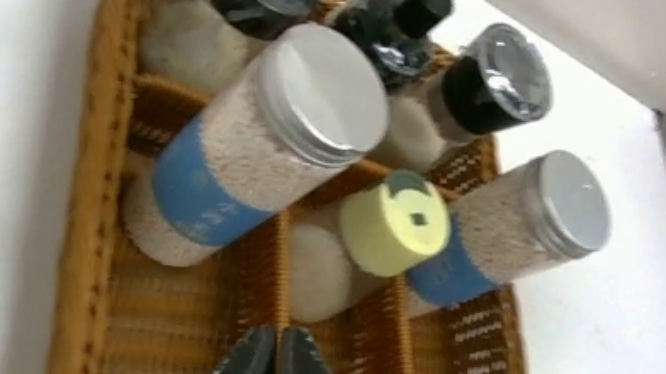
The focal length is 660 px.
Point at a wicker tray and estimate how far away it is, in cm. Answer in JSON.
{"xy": [143, 327], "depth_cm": 34.7}
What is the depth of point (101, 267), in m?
0.29
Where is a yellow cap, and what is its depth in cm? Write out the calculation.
Location: (396, 223)
Endpoints: (346, 247), (442, 199)
Span in pixels = √((442 − 346)² + (247 − 199)²) = 107 px
Actual span ≈ 5.6 cm
Depth = focal length × actual span ÷ span in pixels = 660 × 5.6 ÷ 107 = 34.5 cm
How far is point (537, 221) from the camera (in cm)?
33.9
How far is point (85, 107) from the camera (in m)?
0.36
